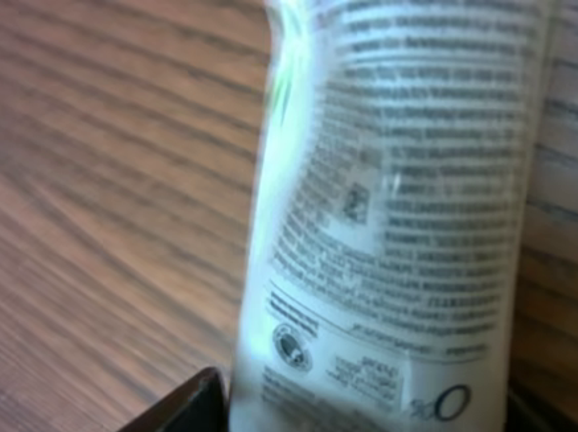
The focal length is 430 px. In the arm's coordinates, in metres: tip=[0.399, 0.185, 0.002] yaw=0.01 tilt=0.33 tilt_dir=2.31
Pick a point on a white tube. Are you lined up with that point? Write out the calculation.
White tube: at (371, 385)
Where the gripper would land: (352, 393)
Gap right in the picture ≈ 0.007 m
Gap up in the picture ≈ 0.014 m
Picture right, in the arm's axes = (cos(yaw), sin(yaw)) = (cos(0.01), sin(0.01)) = (1.000, 0.010)
Picture up, in the arm's axes = (-sin(yaw), cos(yaw)) = (-0.010, 1.000)
Move = gap right × picture right + gap up × picture up = 0.007 × (1.000, 0.010) + 0.014 × (-0.010, 1.000) = (0.007, 0.014) m
New position = tip + move = (0.399, 0.185) + (0.007, 0.014) = (0.406, 0.199) m
Distance to move = √(0.007² + 0.014²) = 0.016 m
Lined up (within 0.02 m)? 0.016 < 0.02, so yes
